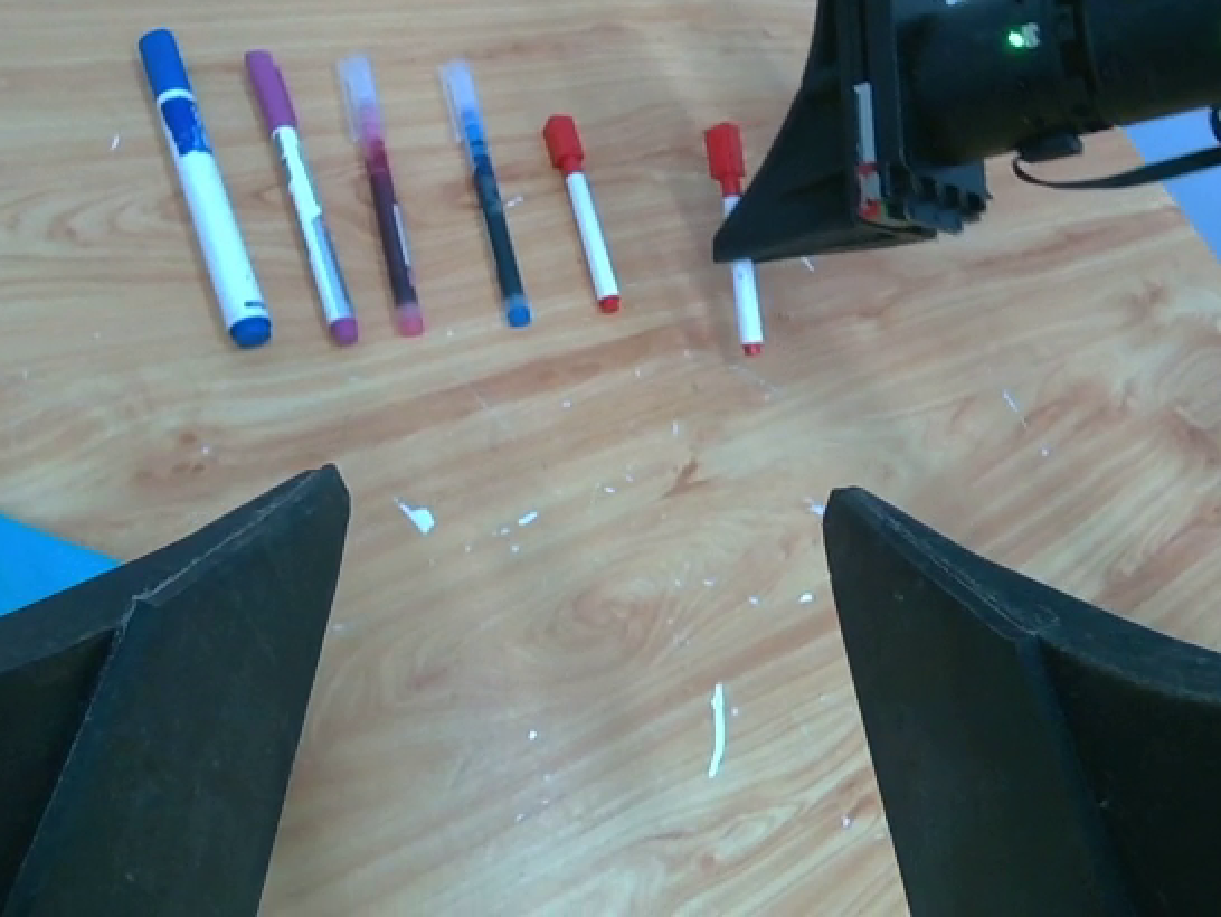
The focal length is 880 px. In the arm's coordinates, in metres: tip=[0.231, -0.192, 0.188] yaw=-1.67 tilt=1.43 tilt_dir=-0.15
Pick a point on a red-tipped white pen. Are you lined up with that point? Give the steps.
Red-tipped white pen: pixel (560, 133)
Where the gripper would land if it went straight down: (390, 693)
Error right in the image ≈ 0.041 m
Error up in the image ≈ 0.260 m
Image right, in the arm's axes = (cos(yaw), sin(yaw)) = (cos(-1.67), sin(-1.67)) = (-0.099, -0.995)
Image up, in the arm's axes = (-sin(yaw), cos(yaw)) = (0.995, -0.099)
Move = error right * image right + error up * image up = 0.041 * (-0.099, -0.995) + 0.260 * (0.995, -0.099) = (0.255, -0.067) m
Target = tip + move = (0.231, -0.192) + (0.255, -0.067) = (0.486, -0.259) m
Length of the move = sqrt(0.255^2 + (-0.067)^2) = 0.264 m
Lined up (within 0.02 m)? 0.264 >= 0.02, so no
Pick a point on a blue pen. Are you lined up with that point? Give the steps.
Blue pen: pixel (455, 72)
Where the gripper would land if it went straight down: (390, 693)
Error right in the image ≈ -0.012 m (measured in the arm's xy plane; from this camera angle, the point appears right of the landing spot)
Error up in the image ≈ 0.283 m
Image right, in the arm's axes = (cos(yaw), sin(yaw)) = (cos(-1.67), sin(-1.67)) = (-0.099, -0.995)
Image up, in the arm's axes = (-sin(yaw), cos(yaw)) = (0.995, -0.099)
Move = error right * image right + error up * image up = -0.012 * (-0.099, -0.995) + 0.283 * (0.995, -0.099) = (0.283, -0.016) m
Target = tip + move = (0.231, -0.192) + (0.283, -0.016) = (0.514, -0.208) m
Length of the move = sqrt(0.283^2 + (-0.016)^2) = 0.283 m
Lined up (within 0.02 m)? 0.283 >= 0.02, so no
